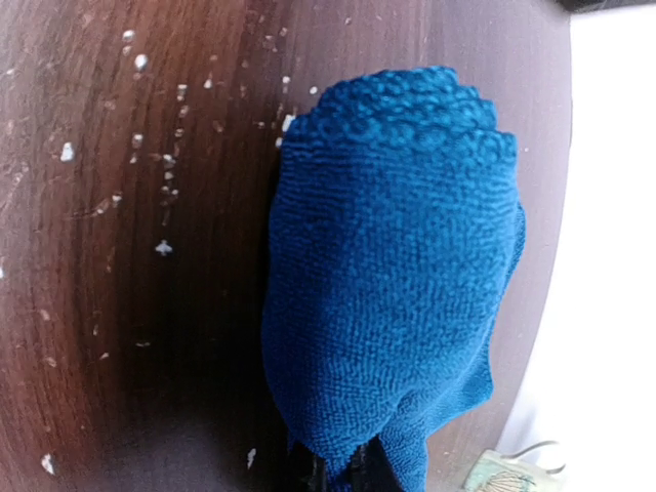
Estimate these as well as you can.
How far from the camera would you say point (596, 440) is? 0.391 meters
The towel @ (396, 267) — depth? 0.065 meters
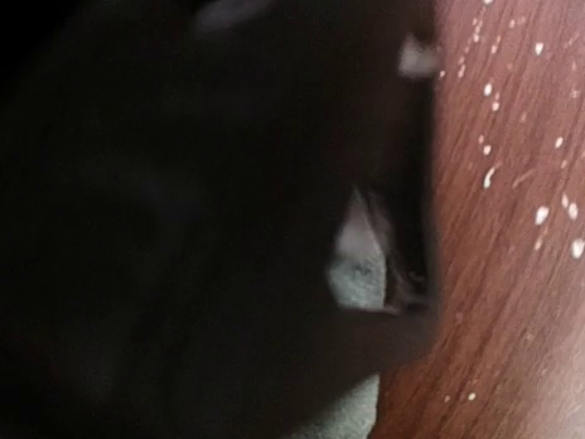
How far from the camera would you say point (547, 270) is? 0.095 meters
Point (460, 202) — depth? 0.112 meters
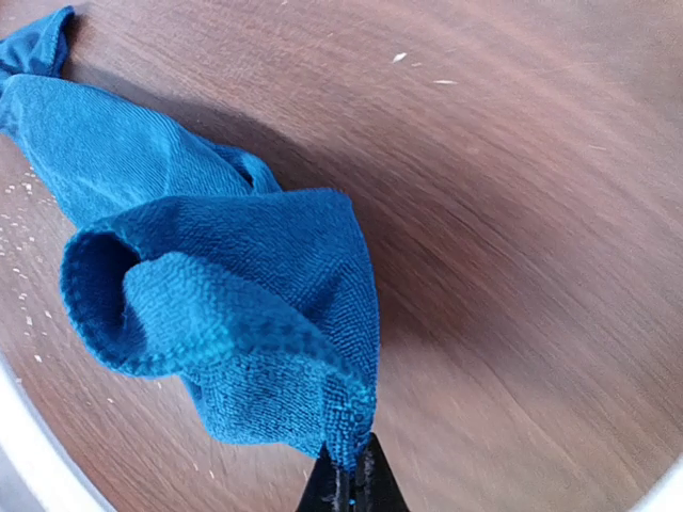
How far from the camera would you say the blue towel @ (215, 289) is? 0.068 meters
Point (349, 305) — depth? 0.102 meters
